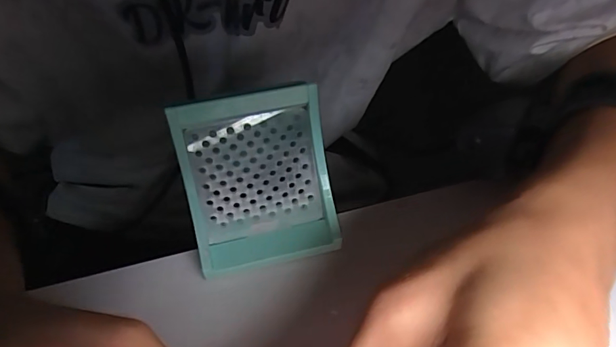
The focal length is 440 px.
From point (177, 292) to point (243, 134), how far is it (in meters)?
0.09

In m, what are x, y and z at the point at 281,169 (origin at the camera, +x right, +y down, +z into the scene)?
(-0.014, -0.002, 0.241)

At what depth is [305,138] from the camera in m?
0.24

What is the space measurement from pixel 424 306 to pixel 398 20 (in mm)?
235

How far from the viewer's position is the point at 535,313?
0.12 metres

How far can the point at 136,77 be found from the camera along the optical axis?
369 mm

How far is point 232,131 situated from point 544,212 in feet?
0.49

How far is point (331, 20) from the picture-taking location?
14.32 inches

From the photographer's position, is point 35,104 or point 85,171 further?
point 85,171

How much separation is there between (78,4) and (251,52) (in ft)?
0.40

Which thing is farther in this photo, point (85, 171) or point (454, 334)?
point (85, 171)

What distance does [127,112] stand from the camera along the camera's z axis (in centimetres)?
40.6

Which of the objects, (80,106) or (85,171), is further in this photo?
(85,171)

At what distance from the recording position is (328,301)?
234mm

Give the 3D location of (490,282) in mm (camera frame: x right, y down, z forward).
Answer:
(52, 31, 127)

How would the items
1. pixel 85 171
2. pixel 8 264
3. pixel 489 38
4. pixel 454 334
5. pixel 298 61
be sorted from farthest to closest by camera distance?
pixel 85 171, pixel 298 61, pixel 489 38, pixel 8 264, pixel 454 334

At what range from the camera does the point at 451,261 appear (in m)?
0.14

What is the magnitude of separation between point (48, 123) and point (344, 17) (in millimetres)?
262

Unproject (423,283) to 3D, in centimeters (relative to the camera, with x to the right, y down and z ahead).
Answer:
(3.5, 3.4, 13.6)

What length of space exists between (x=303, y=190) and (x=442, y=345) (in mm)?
132

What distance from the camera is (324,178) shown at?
0.24 metres

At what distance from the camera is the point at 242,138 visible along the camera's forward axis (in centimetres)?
23.3

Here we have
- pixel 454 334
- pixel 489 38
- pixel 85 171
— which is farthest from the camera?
pixel 85 171
